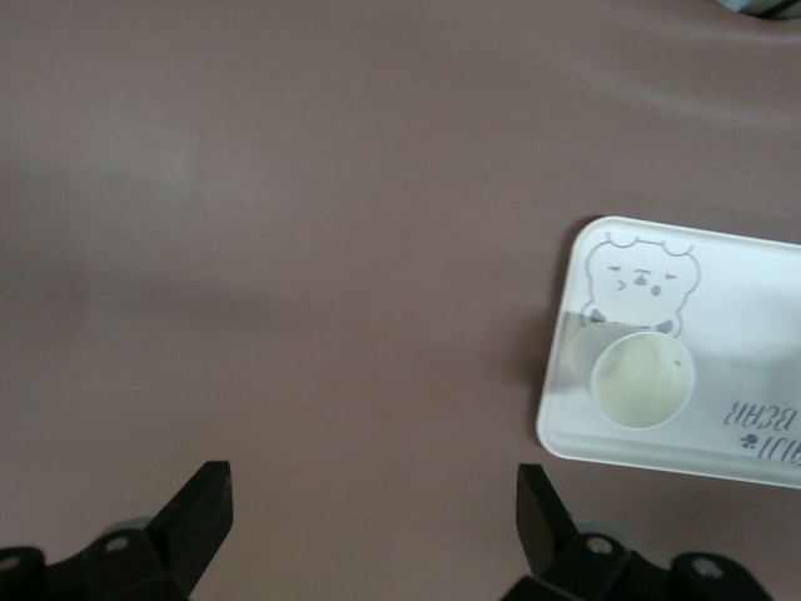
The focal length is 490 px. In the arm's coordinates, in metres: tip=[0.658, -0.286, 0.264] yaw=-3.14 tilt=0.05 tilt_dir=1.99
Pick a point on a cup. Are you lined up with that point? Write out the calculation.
Cup: pixel (638, 372)
Where the gripper would land: (386, 334)
Gap right in the picture ≈ 0.213 m
Gap up in the picture ≈ -0.031 m
Picture right, in the arm's axes = (cos(yaw), sin(yaw)) = (cos(-3.14), sin(-3.14)) = (-1.000, -0.002)
Picture up, in the arm's axes = (-sin(yaw), cos(yaw)) = (0.002, -1.000)
Move = gap right · picture right + gap up · picture up = 0.213 · (-1.000, -0.002) + (-0.031) · (0.002, -1.000) = (-0.213, 0.031) m
Target = tip + move = (0.658, -0.286) + (-0.213, 0.031) = (0.445, -0.255) m
Length of the move = √((-0.213)² + 0.031²) = 0.215 m
Lined up (within 0.02 m)? 0.215 ≥ 0.02, so no
